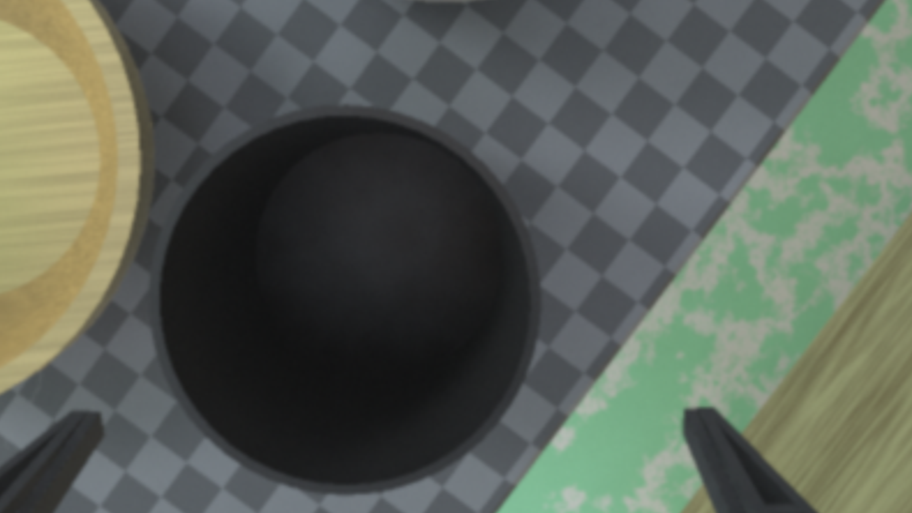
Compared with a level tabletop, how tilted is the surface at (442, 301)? 0°
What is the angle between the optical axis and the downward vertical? 6°
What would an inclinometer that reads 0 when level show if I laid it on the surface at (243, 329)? 90°
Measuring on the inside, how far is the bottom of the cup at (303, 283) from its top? 0.08 metres
